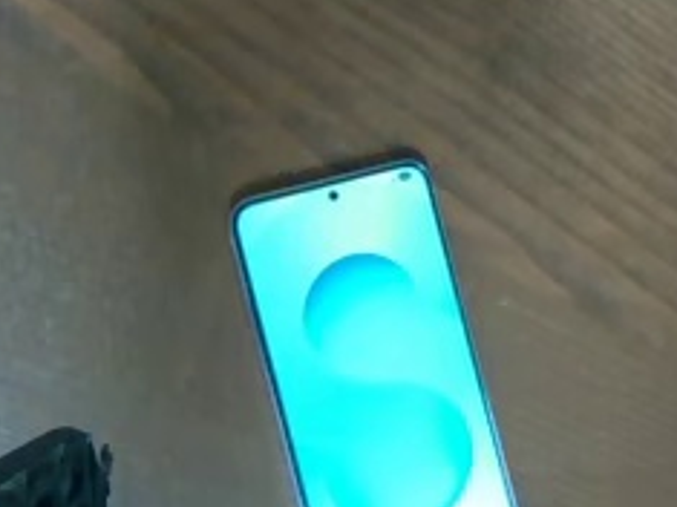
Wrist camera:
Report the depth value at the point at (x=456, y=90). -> 340 millimeters
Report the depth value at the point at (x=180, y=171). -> 312 millimeters
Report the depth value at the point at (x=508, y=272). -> 343 millimeters
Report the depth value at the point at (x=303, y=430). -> 312 millimeters
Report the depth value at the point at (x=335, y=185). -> 318 millimeters
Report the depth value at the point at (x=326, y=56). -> 327 millimeters
